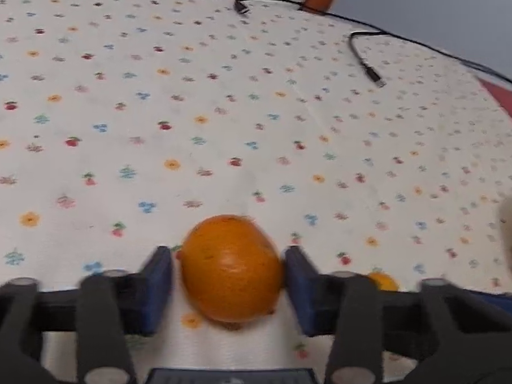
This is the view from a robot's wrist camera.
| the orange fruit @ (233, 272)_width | 35 millimeters. |
